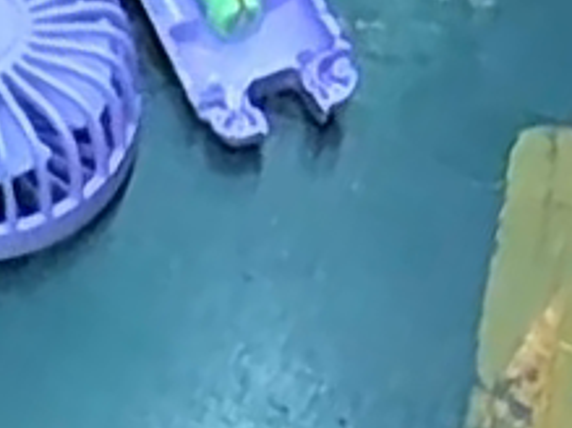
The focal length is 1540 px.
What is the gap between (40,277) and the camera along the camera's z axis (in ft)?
1.297

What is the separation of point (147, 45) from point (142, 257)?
0.062 metres

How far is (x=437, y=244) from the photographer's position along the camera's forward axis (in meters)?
0.407

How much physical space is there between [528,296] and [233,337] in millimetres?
76

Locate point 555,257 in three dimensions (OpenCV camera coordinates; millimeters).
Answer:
(68, 11, 409)

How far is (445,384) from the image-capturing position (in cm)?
38.7

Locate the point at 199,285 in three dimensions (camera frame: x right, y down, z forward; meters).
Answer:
(-0.022, 0.019, 0.397)

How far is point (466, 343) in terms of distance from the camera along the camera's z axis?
392 millimetres

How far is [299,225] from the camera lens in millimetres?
405

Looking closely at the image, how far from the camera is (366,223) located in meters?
0.407

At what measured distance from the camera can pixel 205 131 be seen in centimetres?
41.7

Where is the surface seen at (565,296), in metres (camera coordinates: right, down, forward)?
(0.070, 0.021, 0.402)

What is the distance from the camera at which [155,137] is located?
41.9 centimetres

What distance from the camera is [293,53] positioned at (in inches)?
16.77
